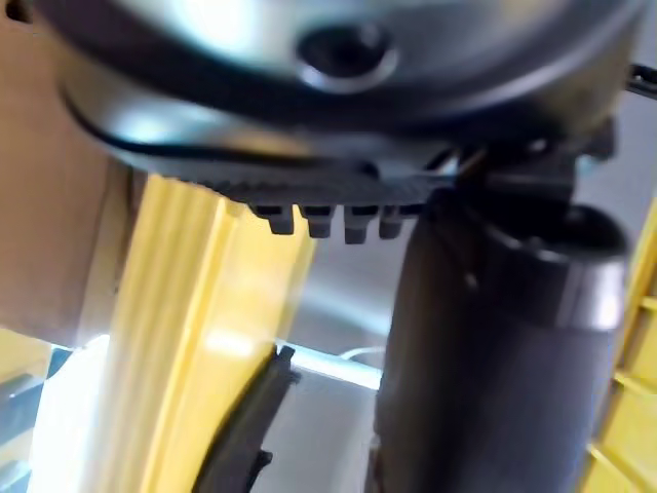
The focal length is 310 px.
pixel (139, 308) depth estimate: 13.1 centimeters
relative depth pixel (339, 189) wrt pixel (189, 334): -7.3 centimeters
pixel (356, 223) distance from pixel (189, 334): 9.3 centimeters
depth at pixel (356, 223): 11.6 centimeters
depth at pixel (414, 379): 5.7 centimeters
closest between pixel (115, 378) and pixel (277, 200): pixel (277, 200)
